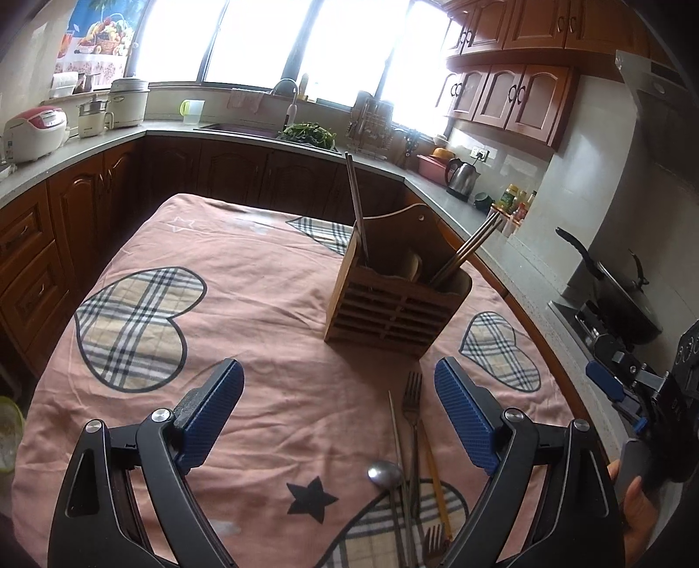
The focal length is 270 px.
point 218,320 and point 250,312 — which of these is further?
point 250,312

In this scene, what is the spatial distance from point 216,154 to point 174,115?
79.0cm

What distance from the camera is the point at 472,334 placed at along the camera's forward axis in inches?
17.16

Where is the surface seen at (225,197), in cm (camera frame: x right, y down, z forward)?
(-57.8, -46.5, 126.5)

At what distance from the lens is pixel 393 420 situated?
10.35 inches

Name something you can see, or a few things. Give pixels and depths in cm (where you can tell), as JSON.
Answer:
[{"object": "grey counter", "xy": [131, 131], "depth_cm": 89.3}, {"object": "table", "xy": [262, 271], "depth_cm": 40.4}, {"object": "fork", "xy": [412, 409], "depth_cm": 28.2}, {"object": "stove", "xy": [570, 320]}, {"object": "wooden utensil holder", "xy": [396, 302], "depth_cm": 29.8}, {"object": "kettle", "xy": [461, 177], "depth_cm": 134.9}]

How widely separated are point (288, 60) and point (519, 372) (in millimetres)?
2125

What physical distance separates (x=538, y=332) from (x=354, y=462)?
0.527 meters

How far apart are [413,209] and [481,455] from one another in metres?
0.281

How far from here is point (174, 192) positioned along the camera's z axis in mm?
1187

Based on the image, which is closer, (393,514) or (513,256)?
(393,514)

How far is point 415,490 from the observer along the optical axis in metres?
0.200

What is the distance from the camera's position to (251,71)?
140.9cm

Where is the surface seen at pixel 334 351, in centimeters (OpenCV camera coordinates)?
(-0.2, 7.9, 32.3)

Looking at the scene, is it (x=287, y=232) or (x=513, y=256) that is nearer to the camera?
(x=287, y=232)

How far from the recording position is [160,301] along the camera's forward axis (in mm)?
290

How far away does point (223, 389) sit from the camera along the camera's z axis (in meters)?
0.091

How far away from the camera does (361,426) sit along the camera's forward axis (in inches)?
9.85
